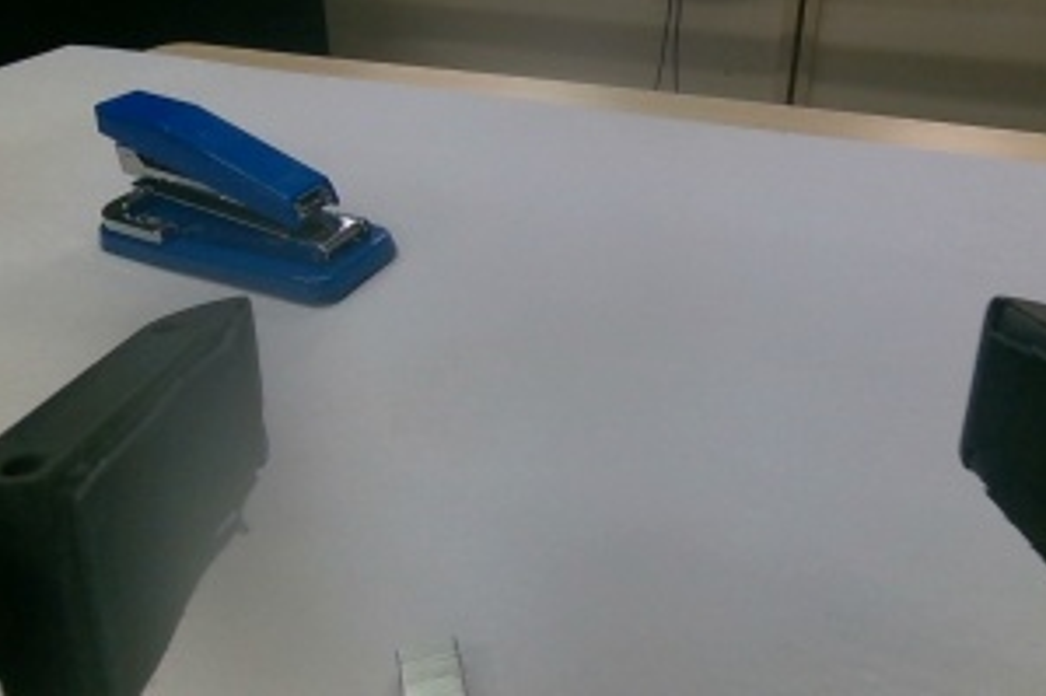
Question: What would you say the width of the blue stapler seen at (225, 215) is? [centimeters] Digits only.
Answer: 6

